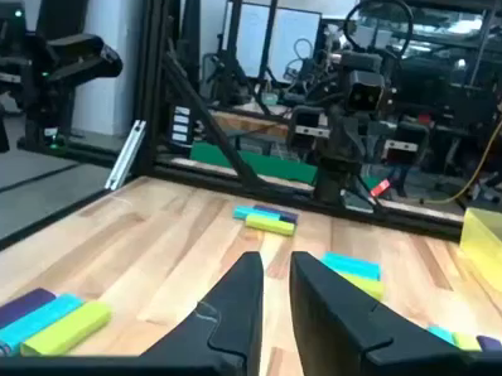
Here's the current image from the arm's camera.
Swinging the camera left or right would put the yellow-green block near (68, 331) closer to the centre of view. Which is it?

Left

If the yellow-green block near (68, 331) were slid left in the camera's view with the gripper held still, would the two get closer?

No

